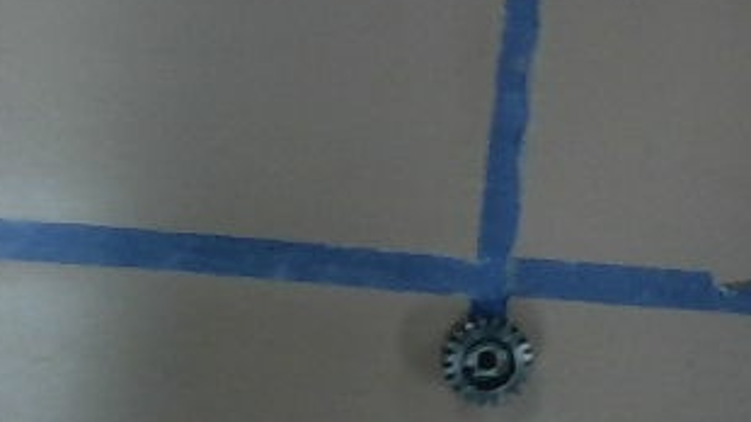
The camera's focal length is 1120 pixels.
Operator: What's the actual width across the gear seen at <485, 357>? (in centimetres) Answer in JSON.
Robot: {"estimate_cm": 2.1}
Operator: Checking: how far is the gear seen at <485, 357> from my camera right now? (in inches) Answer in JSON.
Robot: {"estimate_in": 10.9}
